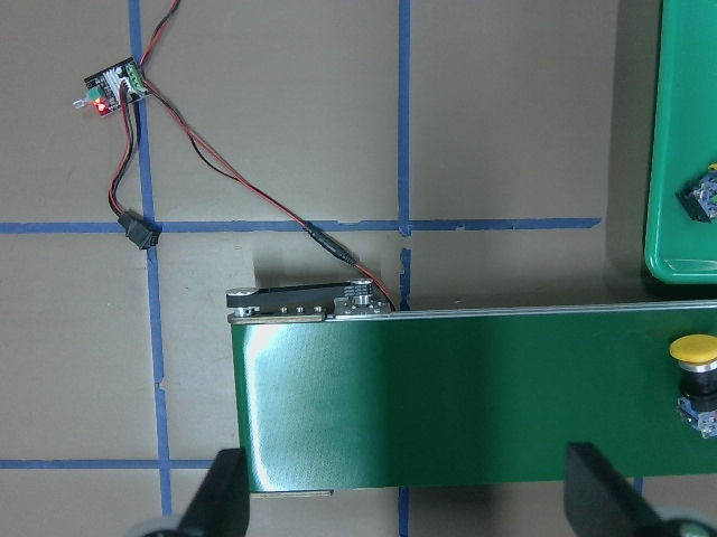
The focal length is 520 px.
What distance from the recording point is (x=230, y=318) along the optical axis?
43.0cm

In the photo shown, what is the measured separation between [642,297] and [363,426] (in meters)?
0.29

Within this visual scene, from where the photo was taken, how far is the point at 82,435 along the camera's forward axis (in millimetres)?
518

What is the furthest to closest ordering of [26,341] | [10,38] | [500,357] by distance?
[26,341] > [10,38] > [500,357]

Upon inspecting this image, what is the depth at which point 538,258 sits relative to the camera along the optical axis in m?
0.49

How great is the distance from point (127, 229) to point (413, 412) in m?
0.31

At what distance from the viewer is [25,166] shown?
0.48m

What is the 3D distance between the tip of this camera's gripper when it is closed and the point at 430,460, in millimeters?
302

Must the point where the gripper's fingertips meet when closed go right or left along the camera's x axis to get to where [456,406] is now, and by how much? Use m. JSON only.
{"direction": "right", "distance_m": 0.067}

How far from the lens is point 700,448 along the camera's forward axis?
442mm

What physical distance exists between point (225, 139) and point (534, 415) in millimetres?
365

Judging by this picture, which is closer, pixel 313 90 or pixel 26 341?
pixel 313 90

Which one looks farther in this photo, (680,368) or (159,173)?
(159,173)

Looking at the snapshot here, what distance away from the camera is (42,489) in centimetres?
52.6

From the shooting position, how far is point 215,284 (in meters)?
0.50

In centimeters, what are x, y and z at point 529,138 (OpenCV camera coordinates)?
(15.4, -12.2, 47.7)

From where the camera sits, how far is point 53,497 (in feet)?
1.73

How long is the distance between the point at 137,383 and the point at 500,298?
0.36 m

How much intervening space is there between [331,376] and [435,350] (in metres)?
0.09

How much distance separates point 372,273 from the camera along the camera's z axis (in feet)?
1.62

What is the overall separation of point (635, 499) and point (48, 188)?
1.725 feet

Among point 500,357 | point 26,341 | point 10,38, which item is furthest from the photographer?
point 26,341

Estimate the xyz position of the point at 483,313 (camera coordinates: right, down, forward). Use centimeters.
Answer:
(10.1, 3.6, 43.0)

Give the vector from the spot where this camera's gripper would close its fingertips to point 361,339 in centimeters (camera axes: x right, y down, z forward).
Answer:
(-1.3, -0.1, 26.8)

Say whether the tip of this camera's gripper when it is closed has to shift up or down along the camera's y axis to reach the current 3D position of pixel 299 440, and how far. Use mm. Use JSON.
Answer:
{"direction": "down", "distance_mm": 86}

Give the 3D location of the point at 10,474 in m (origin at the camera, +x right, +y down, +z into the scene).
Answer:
(-0.356, 0.208, 0.524)
